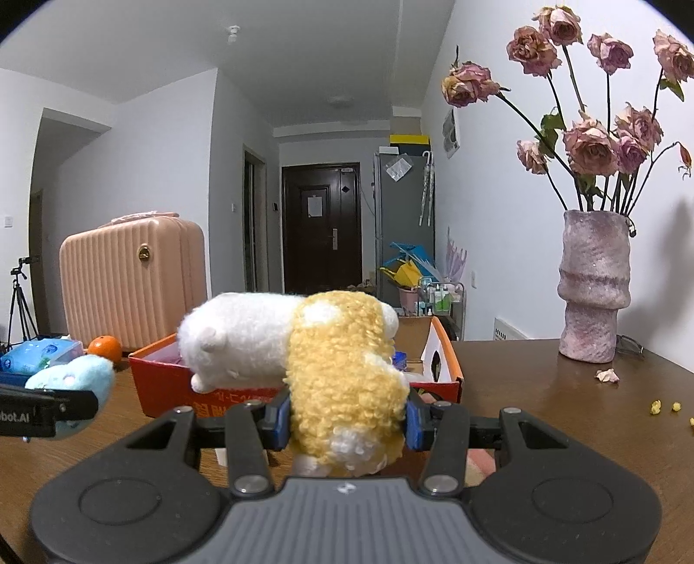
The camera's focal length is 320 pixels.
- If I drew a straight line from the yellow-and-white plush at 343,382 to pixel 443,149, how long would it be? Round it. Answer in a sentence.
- The Euclidean distance from the yellow-and-white plush at 343,382 to pixel 443,149 measures 9 ft.
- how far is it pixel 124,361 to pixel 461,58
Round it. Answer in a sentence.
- In the real scene, pixel 124,361 and pixel 461,58 are separated by 7 ft, point to point.
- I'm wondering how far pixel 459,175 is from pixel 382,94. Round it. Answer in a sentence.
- Between pixel 382,94 and pixel 459,175, the distance is 7 ft.
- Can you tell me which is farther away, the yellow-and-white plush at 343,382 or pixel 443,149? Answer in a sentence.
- Between the yellow-and-white plush at 343,382 and pixel 443,149, the object deeper in the scene is pixel 443,149.
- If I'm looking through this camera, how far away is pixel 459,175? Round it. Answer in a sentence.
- In camera coordinates, pixel 459,175 has a depth of 6 ft.
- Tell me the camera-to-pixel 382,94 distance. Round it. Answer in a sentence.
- Relative to the camera, pixel 382,94 sits at a depth of 10 ft.
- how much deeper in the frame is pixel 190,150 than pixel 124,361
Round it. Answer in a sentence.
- Relative to the camera, pixel 190,150 is deeper than pixel 124,361 by 6 ft.
